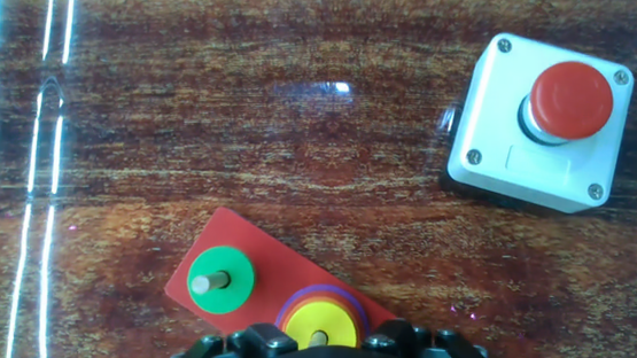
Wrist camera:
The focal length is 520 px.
Measured in 3D, the distance from point 59,1 to point 70,264 is 0.166 metres.
Along the camera's viewing axis, point 70,264 is 0.312 metres out.
By my estimate, point 59,1 is 0.339 metres from the camera.
The actual distance between point 339,69 and point 403,256 is close to 0.121 metres.
The distance separating point 599,253 and point 433,293 is roughly 0.099 metres.
By my estimate, point 403,256 is 0.301 metres from the camera.
